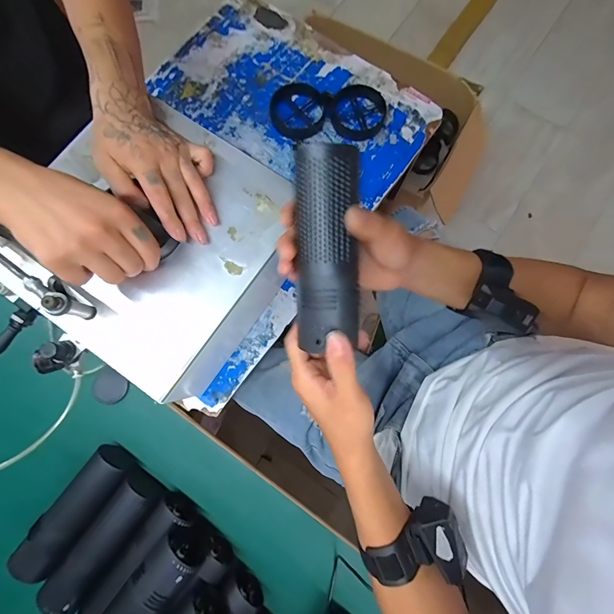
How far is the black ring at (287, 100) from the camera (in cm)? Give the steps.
Opposite edges: (296, 82), (296, 141)
True size ≈ 10.8 cm
Apparent size = 141 - 82 = 59 px
Focal length ≈ 330 px
Depth = focal length * true size / apparent size = 330 * 10.8 / 59 = 60.4 cm
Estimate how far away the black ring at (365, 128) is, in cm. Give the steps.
Opposite edges: (328, 112), (386, 112)
True size ≈ 10.7 cm
Apparent size = 386 - 328 = 58 px
Depth = focal length * true size / apparent size = 330 * 10.7 / 58 = 60.9 cm
